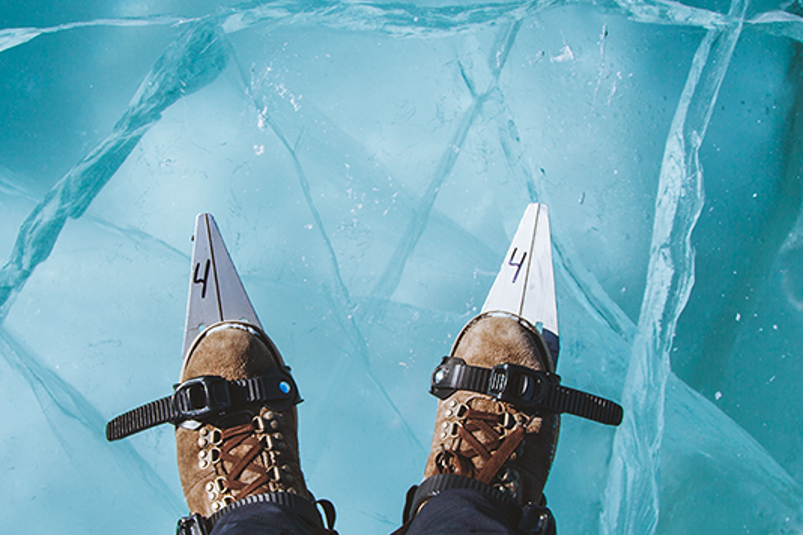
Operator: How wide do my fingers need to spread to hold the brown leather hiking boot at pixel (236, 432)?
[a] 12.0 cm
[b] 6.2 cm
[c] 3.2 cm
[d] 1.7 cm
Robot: [a] 12.0 cm
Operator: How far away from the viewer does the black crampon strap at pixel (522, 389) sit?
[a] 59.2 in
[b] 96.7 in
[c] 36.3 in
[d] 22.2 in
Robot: [c] 36.3 in
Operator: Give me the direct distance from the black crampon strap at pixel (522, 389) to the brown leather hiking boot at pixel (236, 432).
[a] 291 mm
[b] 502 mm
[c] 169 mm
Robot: [a] 291 mm
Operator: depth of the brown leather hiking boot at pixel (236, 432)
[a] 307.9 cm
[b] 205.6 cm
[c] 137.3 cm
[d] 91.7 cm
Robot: [d] 91.7 cm
